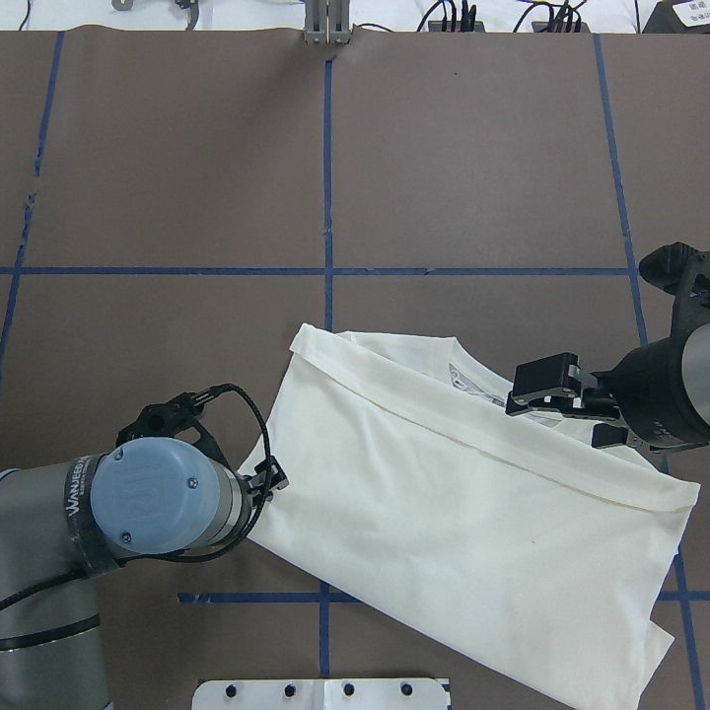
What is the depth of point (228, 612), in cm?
75.3
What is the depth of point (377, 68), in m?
1.02
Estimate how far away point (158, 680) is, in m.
0.73
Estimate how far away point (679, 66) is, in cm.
102.6
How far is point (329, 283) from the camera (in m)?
0.89
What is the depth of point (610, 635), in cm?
72.6
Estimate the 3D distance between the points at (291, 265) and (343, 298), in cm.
8.2
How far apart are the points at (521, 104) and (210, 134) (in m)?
0.45
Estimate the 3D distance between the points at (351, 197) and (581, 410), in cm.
51.4
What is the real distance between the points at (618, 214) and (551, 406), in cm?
50.0
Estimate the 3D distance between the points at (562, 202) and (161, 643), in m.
0.74
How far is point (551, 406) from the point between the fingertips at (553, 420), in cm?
6.9
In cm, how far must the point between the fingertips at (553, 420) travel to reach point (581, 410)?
8.3
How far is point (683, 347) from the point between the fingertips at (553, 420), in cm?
18.0
